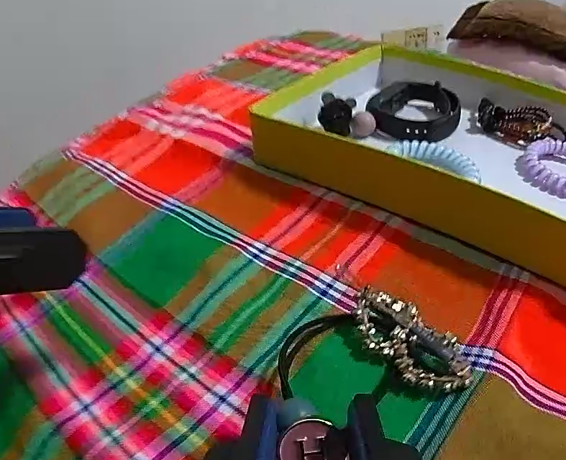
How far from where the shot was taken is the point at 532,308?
0.15 m

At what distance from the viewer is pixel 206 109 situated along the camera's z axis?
0.32m

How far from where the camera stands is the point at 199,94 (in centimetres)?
34.1

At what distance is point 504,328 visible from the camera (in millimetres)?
148

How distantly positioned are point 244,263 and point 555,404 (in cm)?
13.8

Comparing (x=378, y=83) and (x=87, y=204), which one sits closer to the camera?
(x=87, y=204)

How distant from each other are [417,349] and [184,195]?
0.15m

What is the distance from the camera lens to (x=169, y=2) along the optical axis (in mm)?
836

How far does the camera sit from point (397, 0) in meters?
1.11

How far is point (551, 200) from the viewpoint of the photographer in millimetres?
203

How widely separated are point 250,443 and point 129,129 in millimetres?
270

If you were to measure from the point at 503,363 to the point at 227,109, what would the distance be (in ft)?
0.82

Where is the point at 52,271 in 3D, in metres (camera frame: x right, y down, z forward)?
(-0.068, 0.010, 0.118)

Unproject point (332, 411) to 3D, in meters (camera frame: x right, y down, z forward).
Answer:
(0.016, 0.059, 0.134)

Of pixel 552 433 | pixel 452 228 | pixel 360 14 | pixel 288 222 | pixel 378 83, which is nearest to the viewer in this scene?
pixel 552 433

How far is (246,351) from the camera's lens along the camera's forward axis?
0.514 feet

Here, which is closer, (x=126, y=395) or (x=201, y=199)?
(x=126, y=395)

